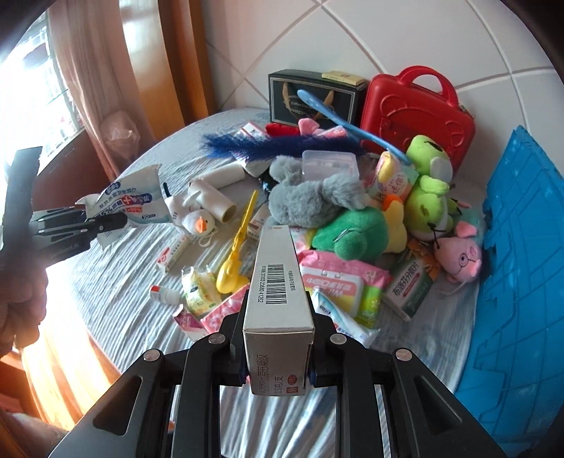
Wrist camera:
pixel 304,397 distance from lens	245 millimeters
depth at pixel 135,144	1070 millimeters
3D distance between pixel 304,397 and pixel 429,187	389 millimeters
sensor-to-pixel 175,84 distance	636 millimeters
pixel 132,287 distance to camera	343 millimeters
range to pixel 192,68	588 millimeters
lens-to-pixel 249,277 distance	352 millimeters
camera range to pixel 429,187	305 millimeters
